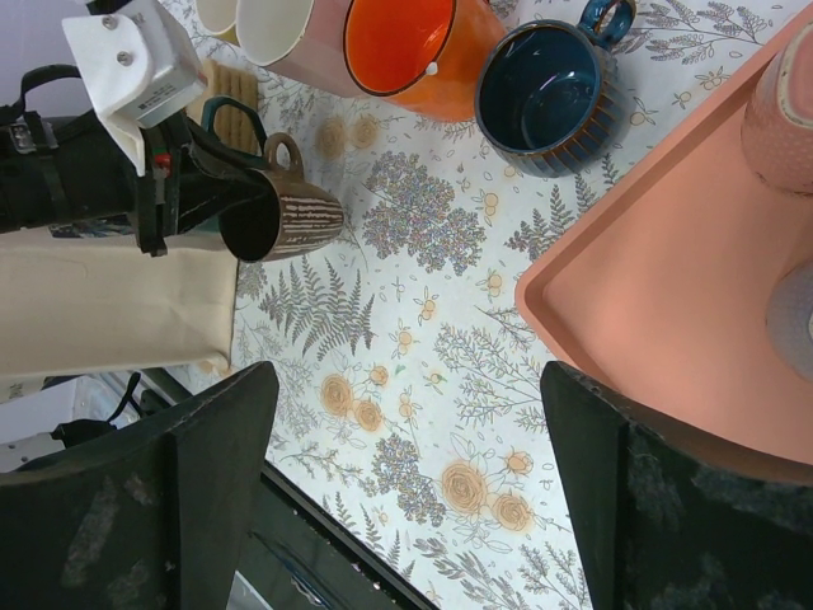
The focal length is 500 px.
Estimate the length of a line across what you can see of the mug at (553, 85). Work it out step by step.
Actual span ≈ 8.3 cm
Edges: (479, 80), (623, 91)
Span in the image = √((623 − 479)² + (91 − 80)²) = 144 px
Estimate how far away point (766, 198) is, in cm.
26.0
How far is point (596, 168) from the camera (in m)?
0.323
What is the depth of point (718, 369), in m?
0.275
